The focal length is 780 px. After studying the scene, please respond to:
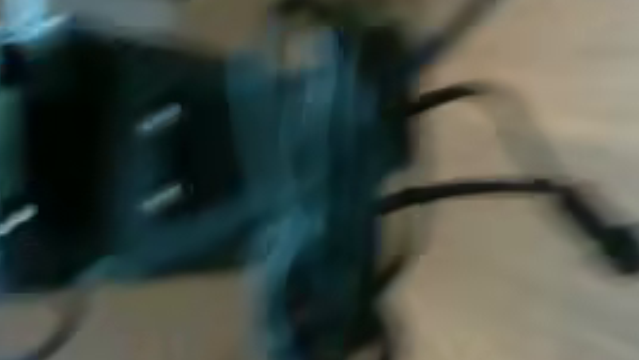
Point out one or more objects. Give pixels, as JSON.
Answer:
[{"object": "cables", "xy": [330, 237]}]

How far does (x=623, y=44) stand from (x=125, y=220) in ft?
0.889

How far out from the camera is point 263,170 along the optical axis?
8.18 inches

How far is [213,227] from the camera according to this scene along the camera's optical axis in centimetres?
20.8

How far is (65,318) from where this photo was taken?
89.0 centimetres

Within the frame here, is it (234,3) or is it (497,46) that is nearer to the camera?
(497,46)

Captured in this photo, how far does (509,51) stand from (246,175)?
1.106 feet

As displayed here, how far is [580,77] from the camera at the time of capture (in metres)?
0.405

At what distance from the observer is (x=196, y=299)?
0.922 metres

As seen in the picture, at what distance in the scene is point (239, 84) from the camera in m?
0.209

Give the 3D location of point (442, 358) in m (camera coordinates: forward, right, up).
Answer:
(0.470, 0.076, -0.109)

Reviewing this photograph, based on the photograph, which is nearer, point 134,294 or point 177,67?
point 177,67

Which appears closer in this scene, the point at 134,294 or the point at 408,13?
the point at 408,13

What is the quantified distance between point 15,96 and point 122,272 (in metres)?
0.051

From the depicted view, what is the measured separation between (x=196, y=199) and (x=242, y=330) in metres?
0.744

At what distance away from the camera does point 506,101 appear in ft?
1.591

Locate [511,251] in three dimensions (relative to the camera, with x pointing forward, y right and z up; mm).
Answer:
(425, 108, -41)

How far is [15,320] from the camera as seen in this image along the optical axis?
0.891 m
